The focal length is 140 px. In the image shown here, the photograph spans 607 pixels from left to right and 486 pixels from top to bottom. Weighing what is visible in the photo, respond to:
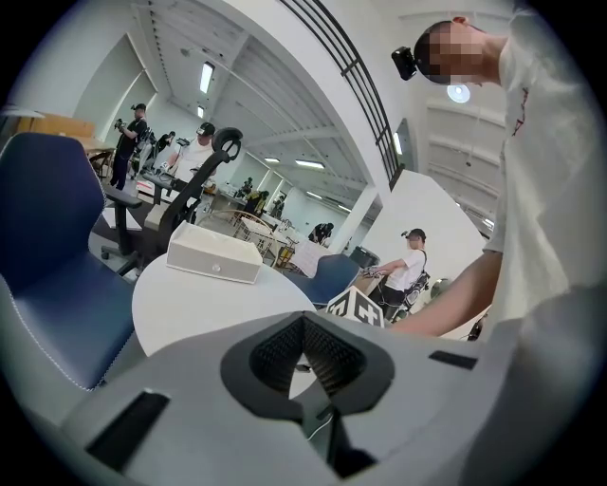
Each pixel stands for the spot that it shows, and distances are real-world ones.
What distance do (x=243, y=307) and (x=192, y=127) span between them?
6.427m

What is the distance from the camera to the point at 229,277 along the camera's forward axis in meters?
0.361

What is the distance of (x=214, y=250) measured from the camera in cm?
33.4

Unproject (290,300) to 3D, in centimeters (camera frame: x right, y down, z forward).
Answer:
(-3.9, 19.0, 44.9)

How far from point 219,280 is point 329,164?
416.1 cm

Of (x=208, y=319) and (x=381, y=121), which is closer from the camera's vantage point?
(x=208, y=319)

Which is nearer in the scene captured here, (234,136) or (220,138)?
(220,138)

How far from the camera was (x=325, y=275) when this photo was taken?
4.319 feet

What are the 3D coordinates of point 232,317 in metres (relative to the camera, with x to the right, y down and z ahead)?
(-0.150, 0.162, 0.270)

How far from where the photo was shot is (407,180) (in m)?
3.237

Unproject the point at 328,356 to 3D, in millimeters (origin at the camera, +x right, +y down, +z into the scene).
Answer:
(16, 72, 75)

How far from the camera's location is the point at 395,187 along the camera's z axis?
11.177 ft

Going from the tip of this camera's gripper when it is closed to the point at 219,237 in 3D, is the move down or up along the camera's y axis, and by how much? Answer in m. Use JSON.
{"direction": "up", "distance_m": 0.068}

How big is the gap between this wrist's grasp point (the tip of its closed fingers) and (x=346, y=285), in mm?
1108

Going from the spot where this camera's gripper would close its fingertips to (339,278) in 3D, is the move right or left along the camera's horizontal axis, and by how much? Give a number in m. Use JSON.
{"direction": "right", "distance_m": 0.309}

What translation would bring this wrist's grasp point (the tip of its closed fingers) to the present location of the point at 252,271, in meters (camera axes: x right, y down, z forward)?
(-0.151, 0.031, 0.283)

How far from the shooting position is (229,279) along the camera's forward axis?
1.199 feet

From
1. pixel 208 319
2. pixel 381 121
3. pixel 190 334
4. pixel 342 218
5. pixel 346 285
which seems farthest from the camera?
pixel 342 218

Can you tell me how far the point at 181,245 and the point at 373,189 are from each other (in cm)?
348.2

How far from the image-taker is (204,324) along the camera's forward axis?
216 millimetres

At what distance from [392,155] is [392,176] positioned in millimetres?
672

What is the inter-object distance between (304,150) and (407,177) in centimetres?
295.5

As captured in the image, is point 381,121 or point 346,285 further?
point 381,121

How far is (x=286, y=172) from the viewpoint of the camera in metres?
5.226

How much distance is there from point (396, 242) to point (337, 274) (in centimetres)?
275.9

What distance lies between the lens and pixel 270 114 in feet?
8.286

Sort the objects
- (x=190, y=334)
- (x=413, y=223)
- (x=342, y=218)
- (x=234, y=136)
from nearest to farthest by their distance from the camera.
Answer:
(x=190, y=334), (x=234, y=136), (x=413, y=223), (x=342, y=218)
